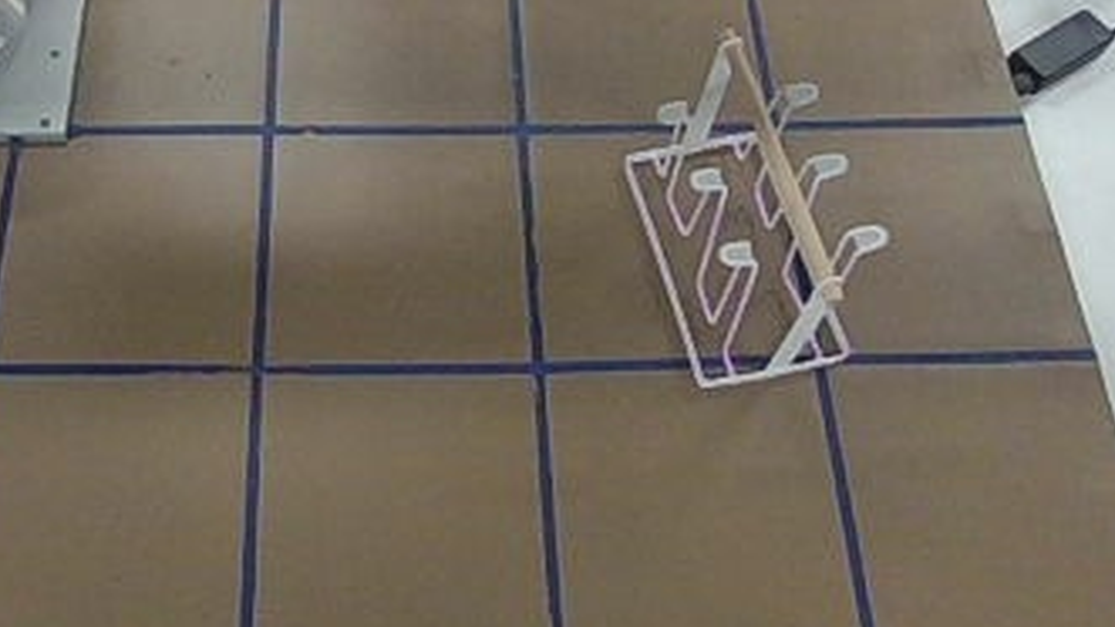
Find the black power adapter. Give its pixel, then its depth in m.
(1035, 62), 1.277 m
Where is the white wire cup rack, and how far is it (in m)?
(739, 264), 0.947 m
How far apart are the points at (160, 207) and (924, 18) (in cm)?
77.4
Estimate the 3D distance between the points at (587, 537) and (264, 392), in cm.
29.1
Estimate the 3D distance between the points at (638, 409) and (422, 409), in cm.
18.1
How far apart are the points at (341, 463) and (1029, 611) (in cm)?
54.4
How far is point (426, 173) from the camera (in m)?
1.158
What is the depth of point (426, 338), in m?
1.076
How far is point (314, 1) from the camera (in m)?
1.257
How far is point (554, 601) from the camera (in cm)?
96.8
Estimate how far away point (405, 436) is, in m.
1.033
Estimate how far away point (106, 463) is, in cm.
102.4
